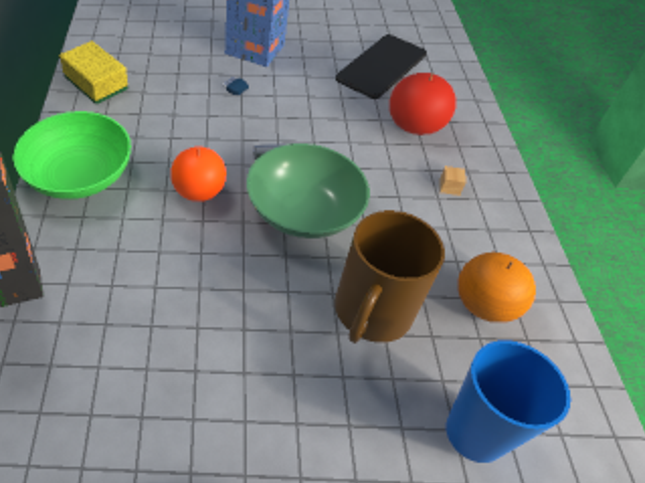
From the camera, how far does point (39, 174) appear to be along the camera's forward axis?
2.329ft

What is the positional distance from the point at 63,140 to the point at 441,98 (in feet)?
1.611

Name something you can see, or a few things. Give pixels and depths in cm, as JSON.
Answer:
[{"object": "sponge", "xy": [94, 71], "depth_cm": 80.1}, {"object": "mug", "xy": [395, 255], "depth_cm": 67.0}, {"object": "phone", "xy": [381, 65], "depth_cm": 94.4}, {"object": "cup", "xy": [512, 393], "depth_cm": 59.3}]

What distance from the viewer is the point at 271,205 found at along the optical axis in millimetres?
744

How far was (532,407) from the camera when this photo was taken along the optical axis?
1.888 ft

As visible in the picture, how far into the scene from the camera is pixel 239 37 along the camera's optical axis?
896 millimetres

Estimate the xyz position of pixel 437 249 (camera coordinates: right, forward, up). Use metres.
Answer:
(0.103, 0.611, -0.004)

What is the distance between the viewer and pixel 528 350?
555 mm

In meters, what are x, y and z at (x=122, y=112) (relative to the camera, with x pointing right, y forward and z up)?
(-0.281, 0.815, 0.184)

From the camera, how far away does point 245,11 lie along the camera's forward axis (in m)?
0.859

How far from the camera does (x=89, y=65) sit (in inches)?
31.82

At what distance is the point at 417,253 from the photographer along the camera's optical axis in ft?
2.123
